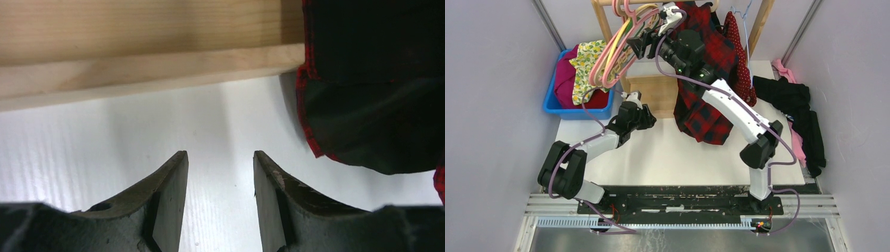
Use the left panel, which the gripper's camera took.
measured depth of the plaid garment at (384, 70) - 20.1cm
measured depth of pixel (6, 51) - 16.5cm
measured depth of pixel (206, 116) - 22.7cm
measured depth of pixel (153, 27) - 20.5cm
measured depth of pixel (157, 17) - 20.6cm
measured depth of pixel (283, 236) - 7.3cm
